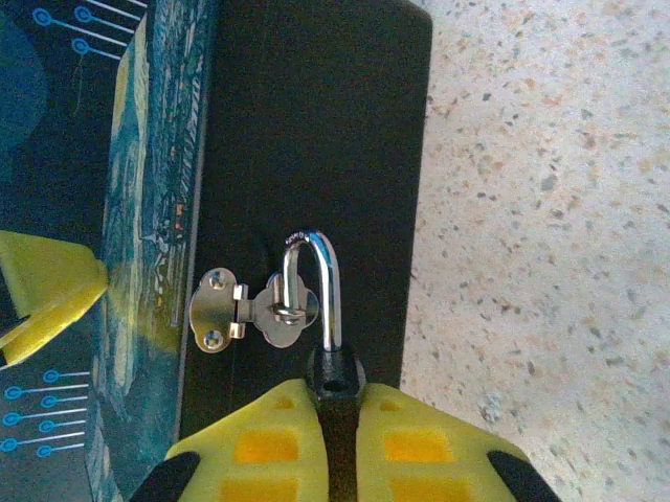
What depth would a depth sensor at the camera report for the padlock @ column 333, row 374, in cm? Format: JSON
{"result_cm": 8.4}
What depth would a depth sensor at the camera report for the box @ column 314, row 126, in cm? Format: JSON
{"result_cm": 12.8}
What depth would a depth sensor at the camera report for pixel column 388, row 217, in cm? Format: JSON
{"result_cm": 15.1}
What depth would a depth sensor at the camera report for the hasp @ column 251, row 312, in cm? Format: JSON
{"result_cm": 11.4}
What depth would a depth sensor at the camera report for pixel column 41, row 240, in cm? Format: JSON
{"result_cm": 16.6}
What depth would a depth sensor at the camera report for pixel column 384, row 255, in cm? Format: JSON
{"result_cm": 15.0}
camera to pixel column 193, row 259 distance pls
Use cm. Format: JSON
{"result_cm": 10.8}
